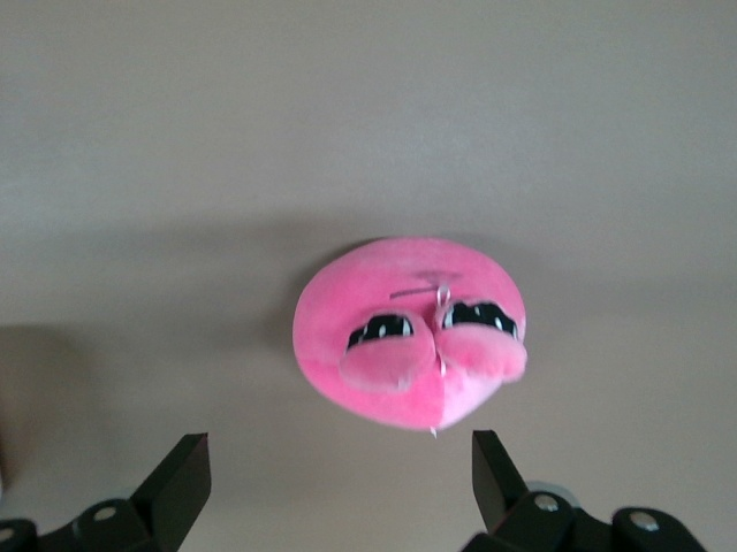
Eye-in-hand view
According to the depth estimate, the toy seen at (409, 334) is 26.0 cm from the camera.
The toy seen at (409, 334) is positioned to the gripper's right.
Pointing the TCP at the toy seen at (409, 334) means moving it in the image up.
